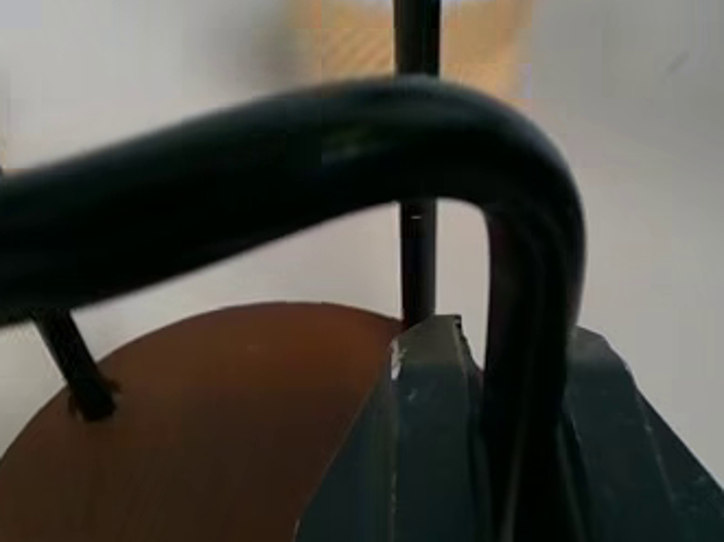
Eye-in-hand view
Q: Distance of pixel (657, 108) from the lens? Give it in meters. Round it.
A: 0.27 m
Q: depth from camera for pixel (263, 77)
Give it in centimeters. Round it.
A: 27 cm
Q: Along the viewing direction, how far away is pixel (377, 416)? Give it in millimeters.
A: 72 mm
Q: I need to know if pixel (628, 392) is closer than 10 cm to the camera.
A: Yes
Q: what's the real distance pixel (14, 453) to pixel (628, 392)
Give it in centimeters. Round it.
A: 10 cm
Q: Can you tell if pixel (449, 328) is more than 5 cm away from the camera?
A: Yes
